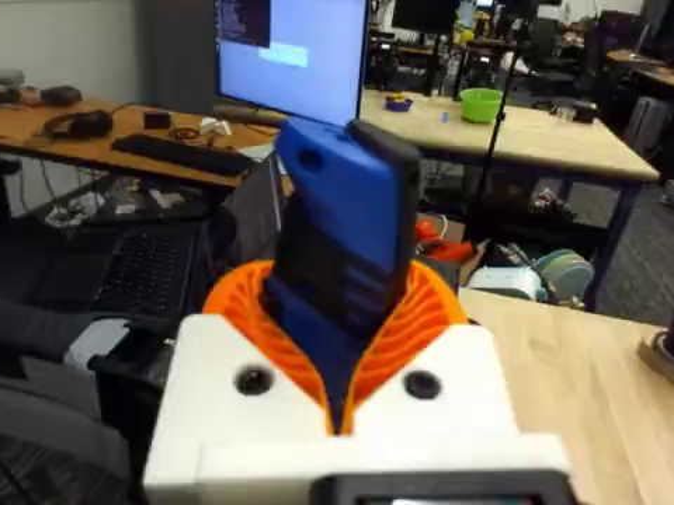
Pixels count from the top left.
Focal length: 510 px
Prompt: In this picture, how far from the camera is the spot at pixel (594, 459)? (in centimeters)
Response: about 62.5 centimeters

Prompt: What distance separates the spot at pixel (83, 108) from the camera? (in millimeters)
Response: about 2050 millimeters

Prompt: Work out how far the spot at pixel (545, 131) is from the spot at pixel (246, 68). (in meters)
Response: about 1.734 meters

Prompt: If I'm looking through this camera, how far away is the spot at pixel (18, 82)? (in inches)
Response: about 86.3 inches

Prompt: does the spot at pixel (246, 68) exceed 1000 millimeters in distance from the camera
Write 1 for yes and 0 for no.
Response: 1

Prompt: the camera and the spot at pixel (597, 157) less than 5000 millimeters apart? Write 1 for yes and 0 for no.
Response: 1

